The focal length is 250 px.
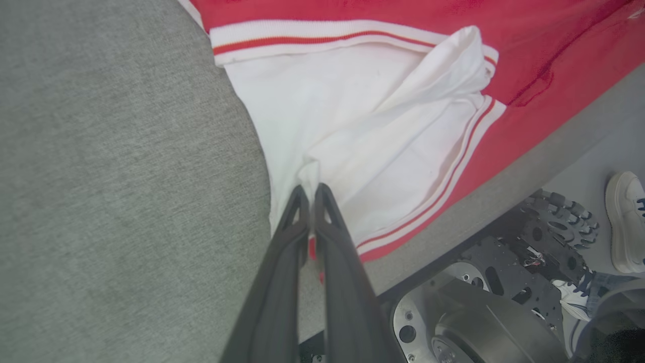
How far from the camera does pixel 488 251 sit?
0.451 m

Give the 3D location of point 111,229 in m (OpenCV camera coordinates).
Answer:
(-0.109, 0.029, 0.124)

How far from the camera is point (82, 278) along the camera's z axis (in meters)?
0.121

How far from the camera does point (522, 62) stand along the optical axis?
7.06 inches

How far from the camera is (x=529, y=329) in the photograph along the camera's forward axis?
29.0cm

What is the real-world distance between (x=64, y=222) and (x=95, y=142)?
0.043 m

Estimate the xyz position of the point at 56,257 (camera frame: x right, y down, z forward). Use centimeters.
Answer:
(-13.4, 4.3, 11.8)

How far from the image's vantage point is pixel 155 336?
0.428 feet

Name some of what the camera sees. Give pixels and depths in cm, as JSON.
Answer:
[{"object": "white sleeve", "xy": [382, 121], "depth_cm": 14.4}]

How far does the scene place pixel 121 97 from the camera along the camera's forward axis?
12.6 centimetres

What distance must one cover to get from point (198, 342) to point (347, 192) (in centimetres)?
12.0

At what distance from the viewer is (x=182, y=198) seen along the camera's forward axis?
0.132m

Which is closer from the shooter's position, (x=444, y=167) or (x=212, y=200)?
(x=212, y=200)

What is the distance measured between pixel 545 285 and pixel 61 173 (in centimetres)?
71.3

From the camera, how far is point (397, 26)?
153 mm

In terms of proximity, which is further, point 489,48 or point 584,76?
point 584,76

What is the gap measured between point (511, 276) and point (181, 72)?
0.599 meters

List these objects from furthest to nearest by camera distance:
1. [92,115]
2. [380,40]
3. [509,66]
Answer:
1. [509,66]
2. [380,40]
3. [92,115]
